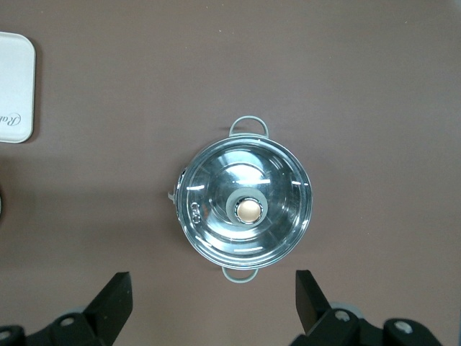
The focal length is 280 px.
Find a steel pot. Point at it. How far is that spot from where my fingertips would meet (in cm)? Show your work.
Where the fingertips would meet: at (213, 275), depth ≈ 16.4 cm
Steel pot: at (242, 194), depth ≈ 45.9 cm
Ahead = object depth - fingertip depth = 45.9 - 16.4 = 29.5 cm
Right of the fingertips ≈ 2.7 cm
Down from the fingertips ≈ -2.6 cm
Straight-line distance = √(ahead² + right² + down²) = √(29.5² + 2.7² + (-2.6)²) = 29.7 cm
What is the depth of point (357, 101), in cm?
62.2
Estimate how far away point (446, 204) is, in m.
0.656
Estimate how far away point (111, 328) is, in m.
0.124
